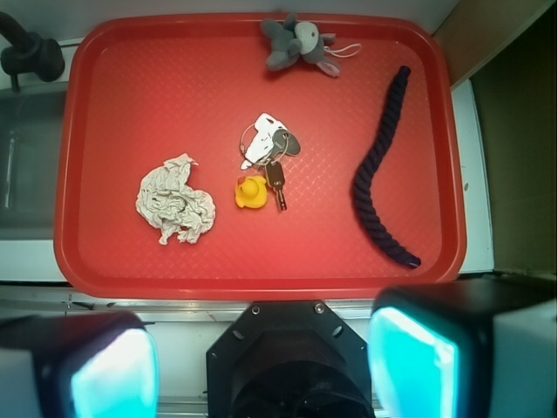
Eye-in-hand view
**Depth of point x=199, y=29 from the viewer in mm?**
314 millimetres, roughly.

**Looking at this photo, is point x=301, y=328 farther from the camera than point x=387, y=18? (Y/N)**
N

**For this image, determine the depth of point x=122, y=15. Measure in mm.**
About 312 millimetres.

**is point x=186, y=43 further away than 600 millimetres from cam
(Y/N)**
N

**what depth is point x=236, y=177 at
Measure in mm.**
302 millimetres.

